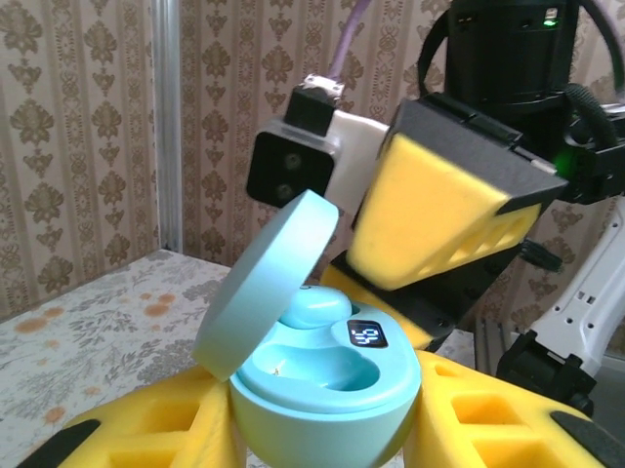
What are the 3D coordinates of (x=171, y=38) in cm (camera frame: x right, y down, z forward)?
(-30.3, -41.2, 79.2)

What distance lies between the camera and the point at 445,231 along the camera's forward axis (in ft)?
0.305

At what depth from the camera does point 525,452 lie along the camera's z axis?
0.063m

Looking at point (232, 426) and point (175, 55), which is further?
point (175, 55)

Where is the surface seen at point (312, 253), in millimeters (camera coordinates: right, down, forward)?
(-1, 3, 72)

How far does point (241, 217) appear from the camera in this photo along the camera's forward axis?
0.880 meters

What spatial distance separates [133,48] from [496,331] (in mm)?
894

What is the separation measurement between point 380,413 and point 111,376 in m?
0.545

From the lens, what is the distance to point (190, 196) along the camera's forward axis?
0.915 m

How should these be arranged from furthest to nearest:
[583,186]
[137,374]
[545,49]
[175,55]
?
[175,55] → [137,374] → [583,186] → [545,49]

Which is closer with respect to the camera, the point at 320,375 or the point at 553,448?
the point at 553,448

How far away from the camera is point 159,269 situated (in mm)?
807

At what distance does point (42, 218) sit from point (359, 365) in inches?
29.61

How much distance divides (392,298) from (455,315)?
0.102 feet

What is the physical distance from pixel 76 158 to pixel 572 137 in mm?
755

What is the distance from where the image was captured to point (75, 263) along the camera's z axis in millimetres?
734

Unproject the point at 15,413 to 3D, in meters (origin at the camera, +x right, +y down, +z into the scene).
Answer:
(-0.349, 0.208, 0.438)

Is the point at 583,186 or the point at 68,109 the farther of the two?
the point at 68,109

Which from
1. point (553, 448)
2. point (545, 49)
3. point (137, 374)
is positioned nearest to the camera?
point (553, 448)

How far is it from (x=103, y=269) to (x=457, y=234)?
859mm

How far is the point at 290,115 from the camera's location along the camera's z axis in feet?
0.597

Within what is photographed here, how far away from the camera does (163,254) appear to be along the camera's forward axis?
0.876 metres

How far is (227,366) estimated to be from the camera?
0.072 metres
